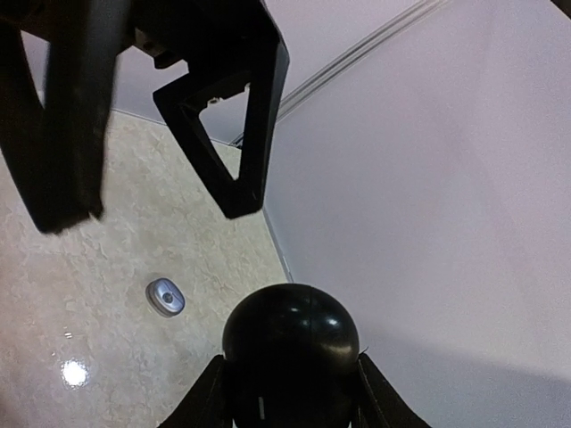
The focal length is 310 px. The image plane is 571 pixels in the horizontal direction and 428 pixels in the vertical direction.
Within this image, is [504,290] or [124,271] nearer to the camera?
[124,271]

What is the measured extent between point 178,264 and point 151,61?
0.40m

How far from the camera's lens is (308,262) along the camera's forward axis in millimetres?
745

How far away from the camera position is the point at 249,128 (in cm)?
11.3

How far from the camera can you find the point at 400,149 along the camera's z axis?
634 millimetres

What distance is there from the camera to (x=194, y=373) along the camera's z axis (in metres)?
0.42

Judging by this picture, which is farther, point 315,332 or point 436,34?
point 436,34

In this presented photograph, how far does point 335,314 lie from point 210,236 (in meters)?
0.55

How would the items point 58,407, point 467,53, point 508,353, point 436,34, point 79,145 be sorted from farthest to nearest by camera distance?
1. point 436,34
2. point 467,53
3. point 508,353
4. point 58,407
5. point 79,145

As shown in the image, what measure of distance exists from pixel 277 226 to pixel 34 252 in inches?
23.25

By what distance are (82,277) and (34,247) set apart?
83mm

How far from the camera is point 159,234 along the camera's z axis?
50.5 centimetres

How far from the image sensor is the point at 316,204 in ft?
2.45

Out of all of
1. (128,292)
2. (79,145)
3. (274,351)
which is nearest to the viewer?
(79,145)

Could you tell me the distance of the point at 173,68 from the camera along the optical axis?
1.832 feet

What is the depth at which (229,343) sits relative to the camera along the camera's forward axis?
3.00 inches

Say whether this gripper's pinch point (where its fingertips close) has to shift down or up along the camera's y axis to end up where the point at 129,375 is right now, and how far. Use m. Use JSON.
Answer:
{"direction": "down", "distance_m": 0.172}

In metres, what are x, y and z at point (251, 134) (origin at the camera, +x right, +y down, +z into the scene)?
(-0.014, -0.030, 0.113)

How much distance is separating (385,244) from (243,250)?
1.026 ft

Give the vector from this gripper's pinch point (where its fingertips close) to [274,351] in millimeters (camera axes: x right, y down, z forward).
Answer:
(-4, -18, -22)

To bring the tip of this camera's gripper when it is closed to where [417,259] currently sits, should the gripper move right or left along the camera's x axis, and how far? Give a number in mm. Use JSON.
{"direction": "right", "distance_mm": 271}

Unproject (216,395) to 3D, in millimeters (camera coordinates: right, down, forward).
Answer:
(-19, 49, 70)

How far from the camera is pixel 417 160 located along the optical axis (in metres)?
0.61

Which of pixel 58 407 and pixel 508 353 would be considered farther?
pixel 508 353

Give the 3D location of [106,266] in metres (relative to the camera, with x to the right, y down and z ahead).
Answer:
(-0.270, 0.080, 0.397)

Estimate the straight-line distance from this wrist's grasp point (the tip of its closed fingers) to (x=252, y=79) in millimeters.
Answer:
109

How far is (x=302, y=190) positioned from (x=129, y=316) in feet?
1.69
